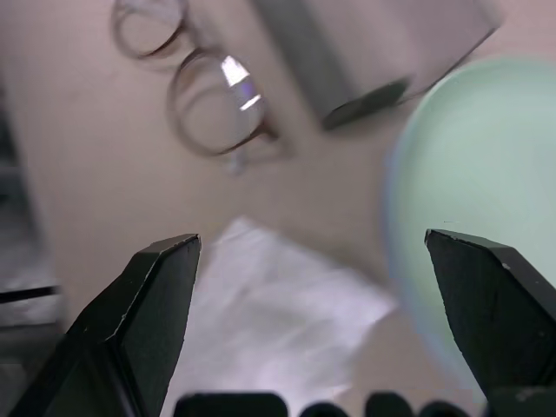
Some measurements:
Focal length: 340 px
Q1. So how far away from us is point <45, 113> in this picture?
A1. 0.159 meters

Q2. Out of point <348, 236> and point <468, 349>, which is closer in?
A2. point <468, 349>

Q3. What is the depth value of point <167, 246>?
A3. 0.086 meters

